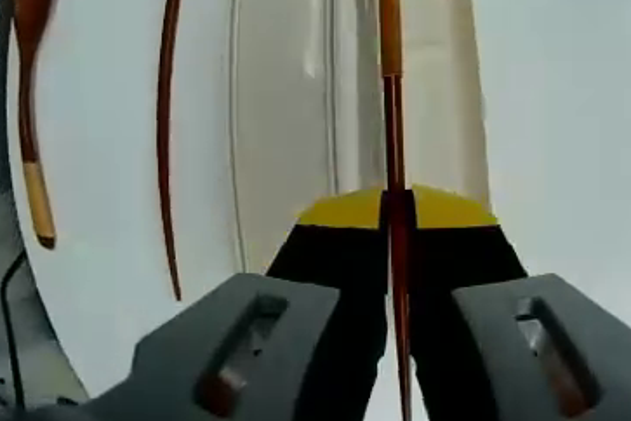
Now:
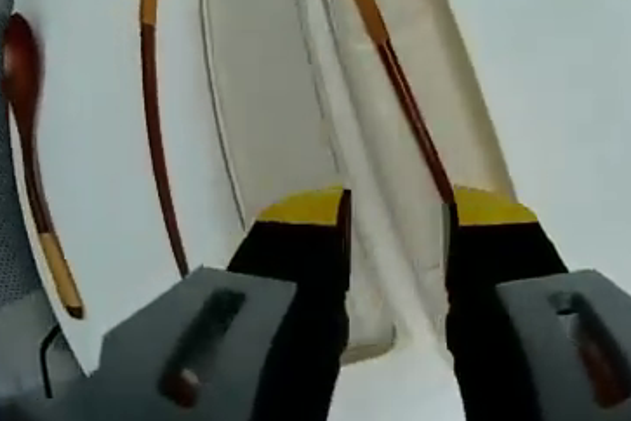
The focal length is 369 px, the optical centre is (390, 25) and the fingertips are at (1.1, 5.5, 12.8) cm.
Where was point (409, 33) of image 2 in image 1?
[427, 59]
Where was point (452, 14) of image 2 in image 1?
[470, 50]
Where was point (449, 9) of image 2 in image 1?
[474, 43]
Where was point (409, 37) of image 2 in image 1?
[426, 62]
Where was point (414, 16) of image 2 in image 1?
[436, 43]
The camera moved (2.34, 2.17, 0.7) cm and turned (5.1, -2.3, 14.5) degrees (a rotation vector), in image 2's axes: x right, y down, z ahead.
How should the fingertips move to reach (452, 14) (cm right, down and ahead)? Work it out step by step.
Match in image 1: (470, 50)
Lens distortion: small
Without the rotation = (470, 50) rotated by (-5.1, 2.3, -14.5) degrees = (494, 60)
Disparity in y = 60 - 14 = 46 px
Pixels from centre = 60 - 25 = 35 px
Depth = (focal length × move down - pixels from centre × move ahead) / disparity = (369 × 2.17 - 35 × 0.7) / 46 = (800.73 - 24.5) / 46 = 776.23 / 46 = 16.9 cm
Right of the camera = (x - centre x) × depth / focal length = (452 - 390) × 16.9 / 369 = 2.8 cm
Down from the camera = (y - centre y) × depth / focal length = (14 - 25) × 16.9 / 369 = -0.5 cm
From the fingertips = (right, down, depth) - fingertips = (2.8, -0.5, 16.9) - (1.1, 5.5, 12.8) = (1.7, -6.0, 4.1) cm
Between the fingers? no
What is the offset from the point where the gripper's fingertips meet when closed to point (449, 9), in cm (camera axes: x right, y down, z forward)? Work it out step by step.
Match in image 1: (474, 43)
Lens distortion: small
Without the rotation = (474, 43) rotated by (-5.1, 2.3, -14.5) degrees = (496, 52)
Disparity in x = 496 - 449 = 47 px
Pixels from centre = 496 - 390 = 106 px
Depth = (focal length × move right - pixels from centre × move ahead) / disparity = (369 × 2.34 - 106 × 0.7) / 47 = (863.46 - 74.2) / 47 = 789.26 / 47 = 16.8 cm
Right of the camera = (x - centre x) × depth / focal length = (449 - 390) × 16.8 / 369 = 2.7 cm
Down from the camera = (y - centre y) × depth / focal length = (9 - 25) × 16.8 / 369 = -0.7 cm
From the fingertips = (right, down, depth) - fingertips = (2.7, -0.7, 16.8) - (1.1, 5.5, 12.8) = (1.6, -6.2, 4.0) cm
Between the fingers? no
